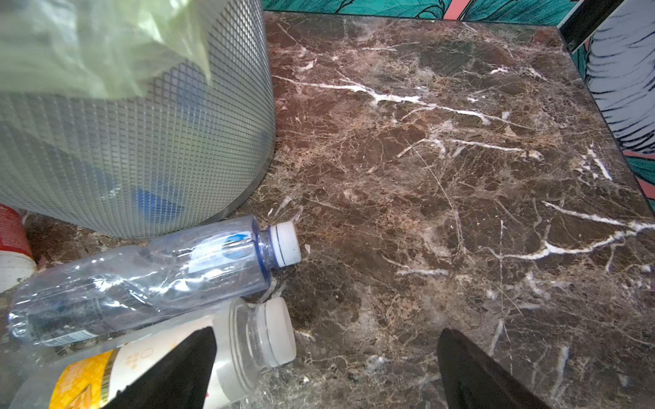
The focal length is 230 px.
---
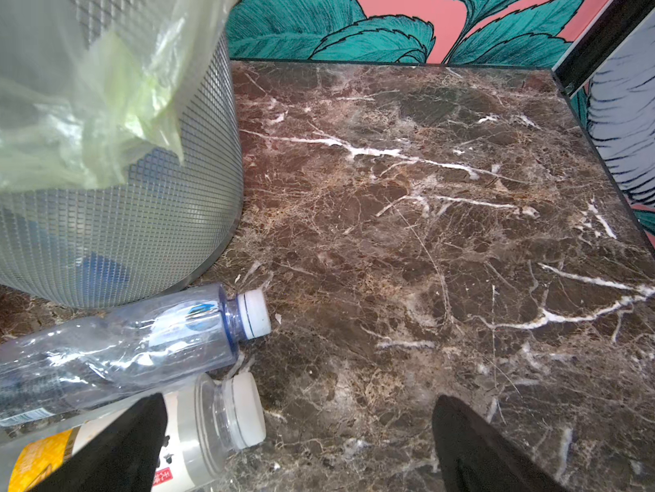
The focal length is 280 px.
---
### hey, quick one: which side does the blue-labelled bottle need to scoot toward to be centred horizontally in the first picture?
right

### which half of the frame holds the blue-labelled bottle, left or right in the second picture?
left

